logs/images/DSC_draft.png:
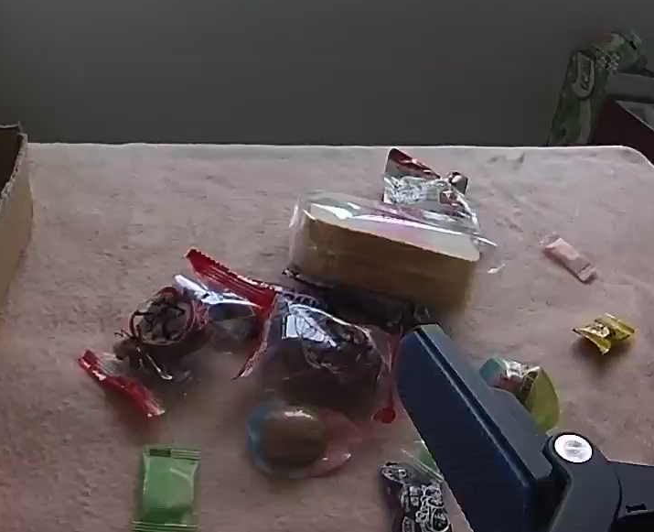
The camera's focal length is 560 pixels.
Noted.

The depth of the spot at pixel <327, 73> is 0.902 meters.
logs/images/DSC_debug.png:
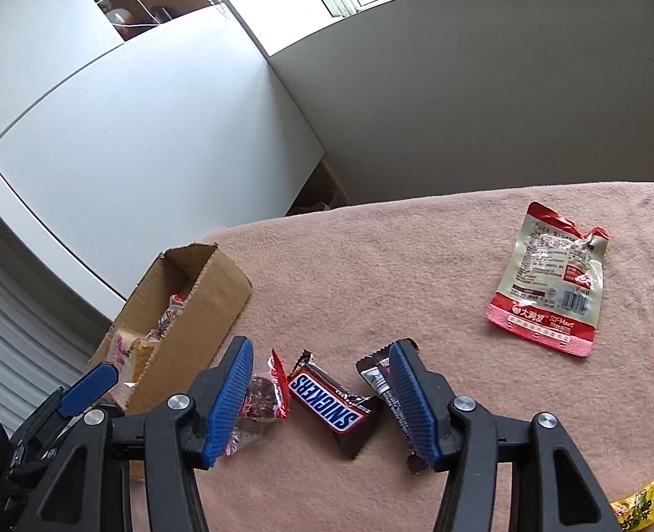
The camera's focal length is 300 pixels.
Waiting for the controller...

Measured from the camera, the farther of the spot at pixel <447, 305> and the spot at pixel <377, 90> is the spot at pixel <377, 90>.
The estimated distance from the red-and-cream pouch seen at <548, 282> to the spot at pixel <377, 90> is 0.612 meters.
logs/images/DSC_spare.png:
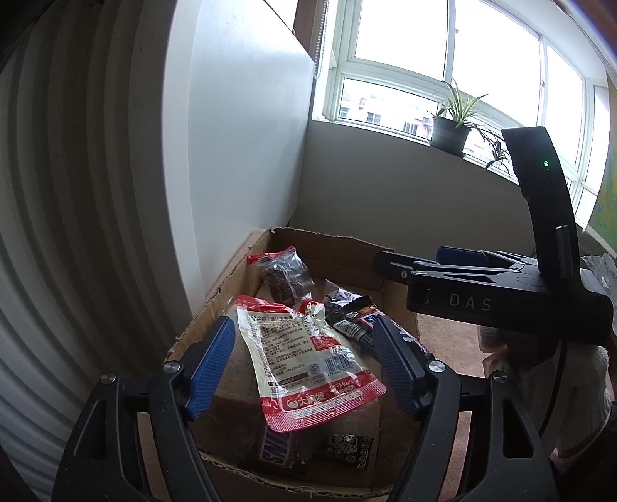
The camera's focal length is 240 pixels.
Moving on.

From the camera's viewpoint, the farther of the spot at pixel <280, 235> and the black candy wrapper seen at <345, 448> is the spot at pixel <280, 235>.
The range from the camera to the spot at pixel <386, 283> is 0.291 meters.
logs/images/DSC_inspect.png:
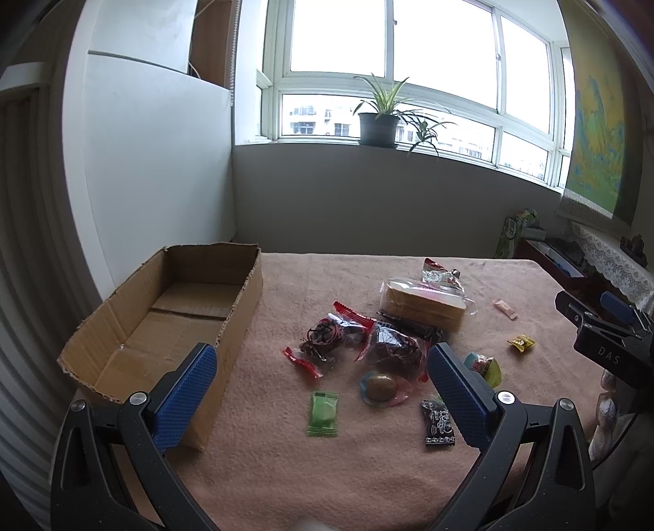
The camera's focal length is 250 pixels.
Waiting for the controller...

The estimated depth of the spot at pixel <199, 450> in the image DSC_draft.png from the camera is 0.233 meters.
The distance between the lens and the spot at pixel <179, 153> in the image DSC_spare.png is 0.159 meters.
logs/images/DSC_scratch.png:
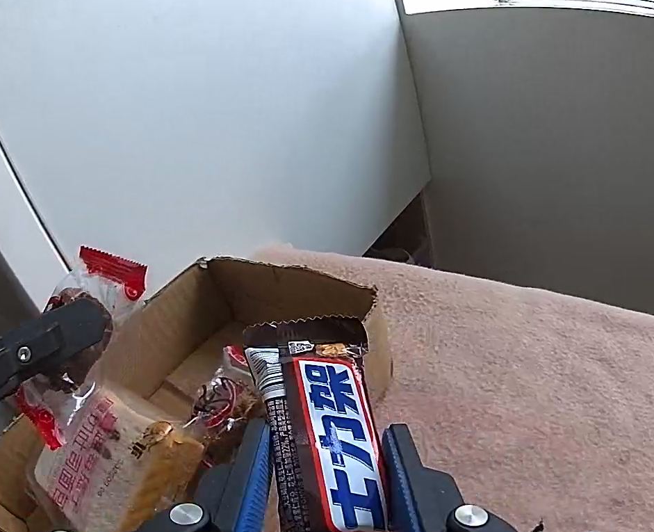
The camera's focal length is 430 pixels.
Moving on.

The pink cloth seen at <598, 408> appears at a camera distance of 0.197 meters.
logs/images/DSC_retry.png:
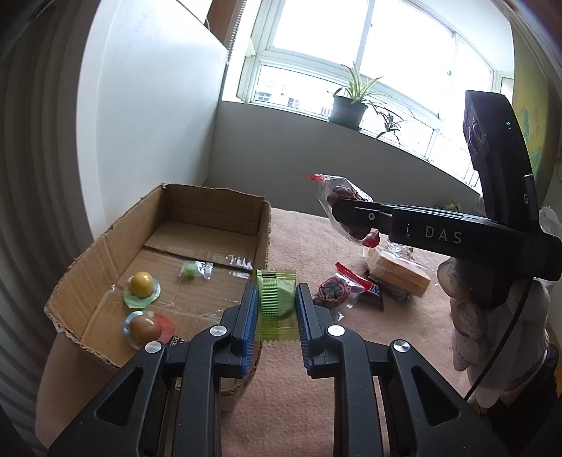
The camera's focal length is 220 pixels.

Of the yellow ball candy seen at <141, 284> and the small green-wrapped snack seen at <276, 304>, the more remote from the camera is the yellow ball candy.
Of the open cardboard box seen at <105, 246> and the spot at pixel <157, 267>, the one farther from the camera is the spot at pixel <157, 267>.
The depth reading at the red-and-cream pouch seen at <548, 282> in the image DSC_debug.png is 0.156 meters.
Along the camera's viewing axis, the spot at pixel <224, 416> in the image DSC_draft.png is 0.249 meters out.
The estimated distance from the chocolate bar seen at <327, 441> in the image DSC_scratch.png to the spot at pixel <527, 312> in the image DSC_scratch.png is 0.218 meters.
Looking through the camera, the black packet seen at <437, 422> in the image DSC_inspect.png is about 0.175 meters away.
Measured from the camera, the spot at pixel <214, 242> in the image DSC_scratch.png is 0.413 meters away.
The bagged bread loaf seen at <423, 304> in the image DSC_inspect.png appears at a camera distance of 0.271 meters.
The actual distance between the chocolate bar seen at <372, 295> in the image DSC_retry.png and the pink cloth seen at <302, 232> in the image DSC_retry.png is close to 0.167 meters.
